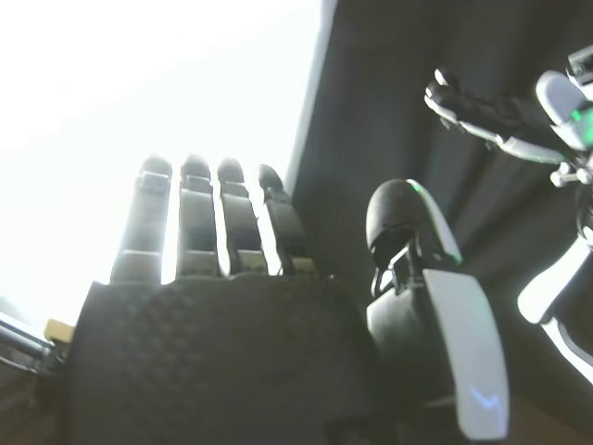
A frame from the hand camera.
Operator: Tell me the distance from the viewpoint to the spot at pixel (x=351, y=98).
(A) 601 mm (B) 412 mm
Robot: A
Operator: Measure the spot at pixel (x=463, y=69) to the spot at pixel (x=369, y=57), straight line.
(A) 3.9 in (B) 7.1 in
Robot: B
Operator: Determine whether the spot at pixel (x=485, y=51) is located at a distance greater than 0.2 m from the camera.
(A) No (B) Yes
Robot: B
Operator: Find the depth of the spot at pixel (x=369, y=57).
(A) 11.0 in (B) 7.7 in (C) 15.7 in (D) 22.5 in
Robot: D
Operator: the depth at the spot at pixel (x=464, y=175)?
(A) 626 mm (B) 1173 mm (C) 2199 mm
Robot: A
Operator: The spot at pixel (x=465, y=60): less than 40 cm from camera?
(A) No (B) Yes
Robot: A
